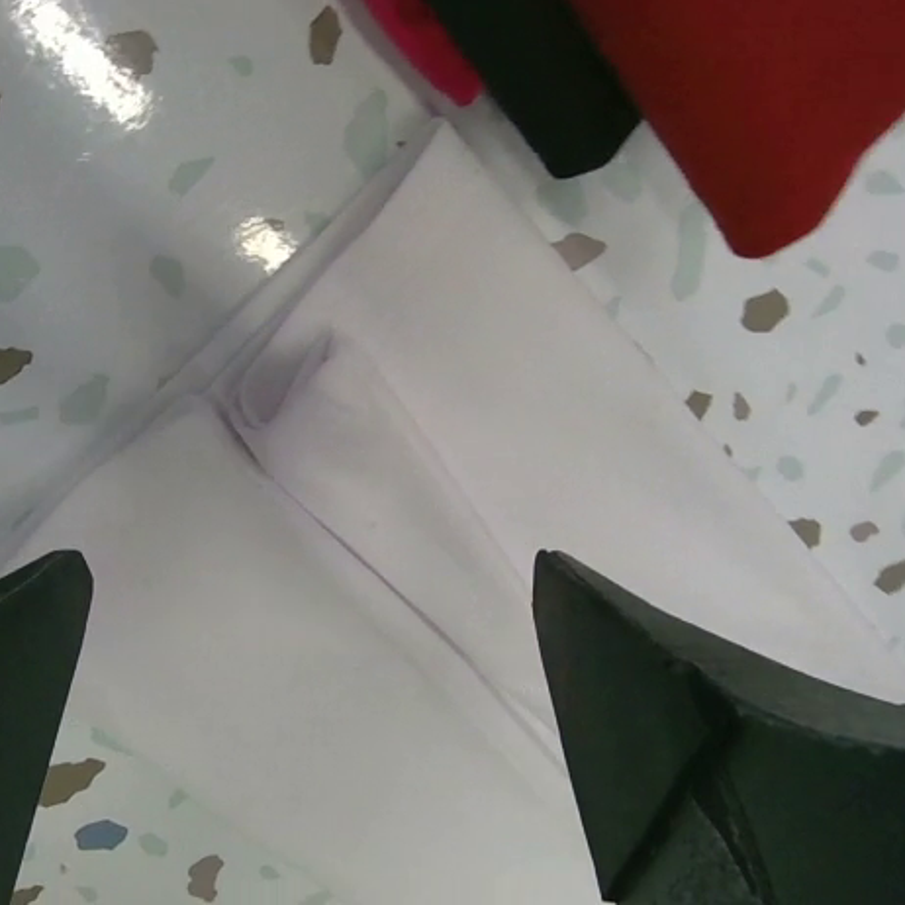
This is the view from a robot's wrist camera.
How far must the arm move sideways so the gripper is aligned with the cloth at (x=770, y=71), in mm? Best guess: 91 mm right.
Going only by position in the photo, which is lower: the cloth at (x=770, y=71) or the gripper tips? In the photo, the gripper tips appear lower than the cloth at (x=770, y=71).
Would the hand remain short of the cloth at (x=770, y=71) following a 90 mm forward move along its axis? no
